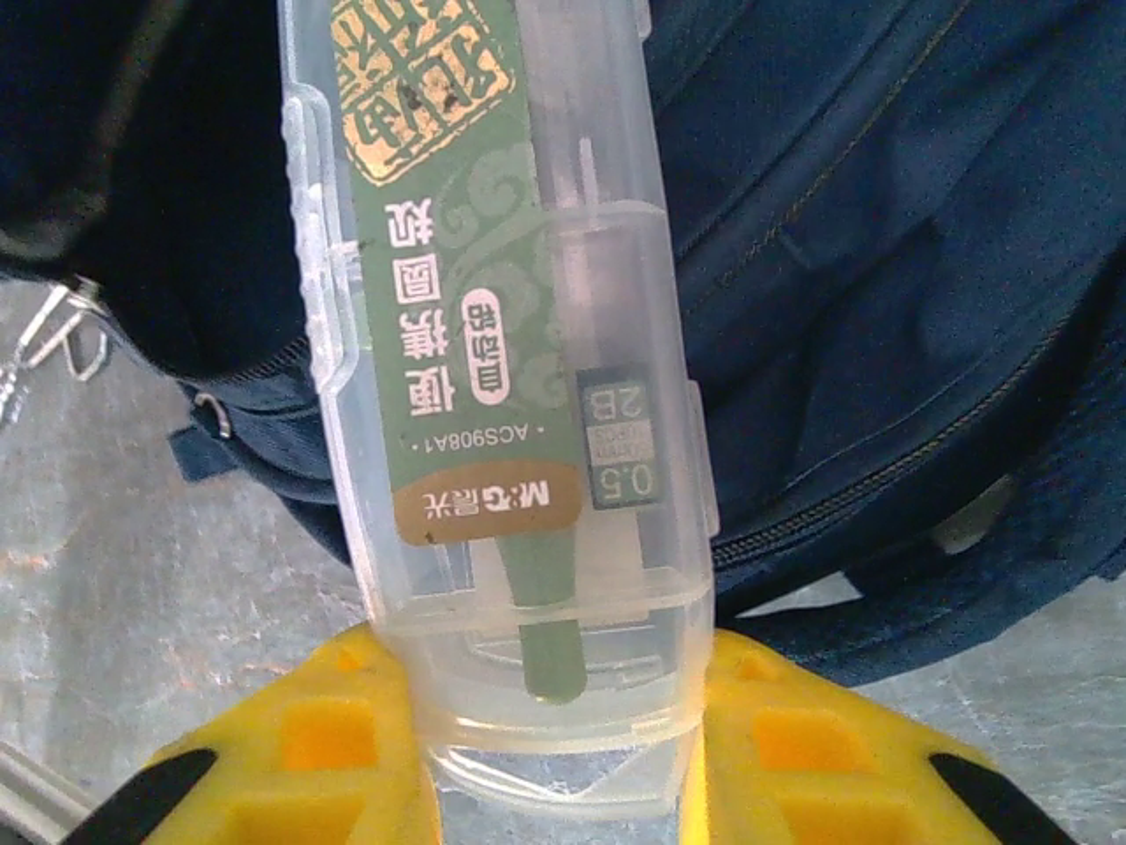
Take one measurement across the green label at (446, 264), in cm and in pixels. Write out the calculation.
Actual size ≈ 2.1 cm
Endpoints: (364, 276), (547, 251)
Size in pixels = √((547 - 364)² + (276 - 251)²) = 185 px
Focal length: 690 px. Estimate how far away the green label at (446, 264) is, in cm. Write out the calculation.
Distance = focal length · actual size / size in pixels = 690 · 2.1 / 185 = 7.8 cm
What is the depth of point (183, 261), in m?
0.182
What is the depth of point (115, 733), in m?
0.382
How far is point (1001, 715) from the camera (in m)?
0.176
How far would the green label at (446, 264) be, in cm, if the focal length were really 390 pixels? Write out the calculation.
Distance = focal length · actual size / size in pixels = 390 · 2.1 / 185 = 4.4 cm
